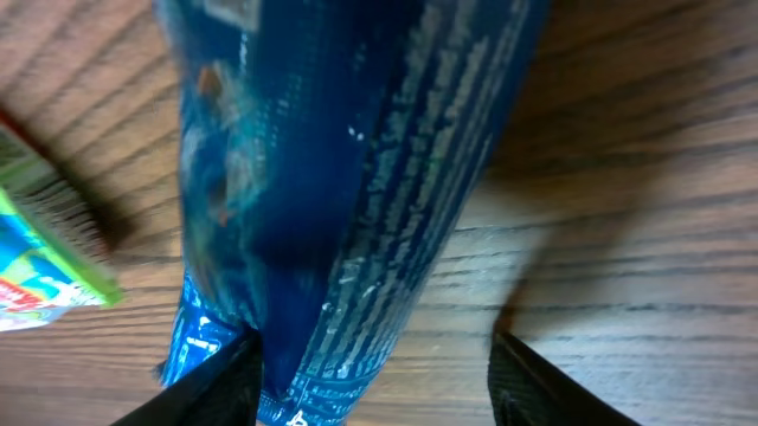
Is the pale green packet at pixel (56, 276) on the gripper's right or left side? Answer: left
How far away from the viewer does the pale green packet at pixel (56, 276) sit, in mm? Answer: 98
Homework: given the wrist camera view, must the robot's hand move up or down to point directly at the pale green packet at pixel (56, 276)? Answer: up
